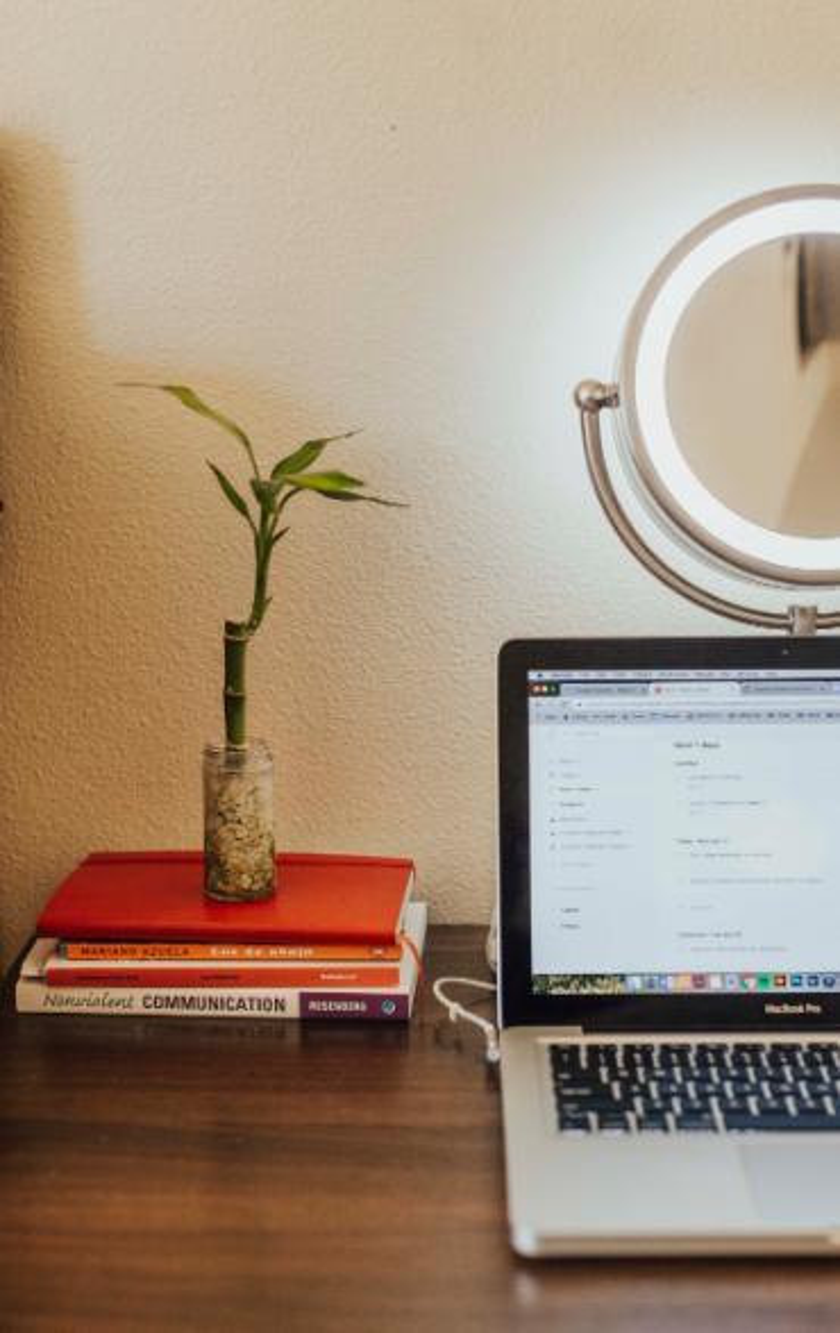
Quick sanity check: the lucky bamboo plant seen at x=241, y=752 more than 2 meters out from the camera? no
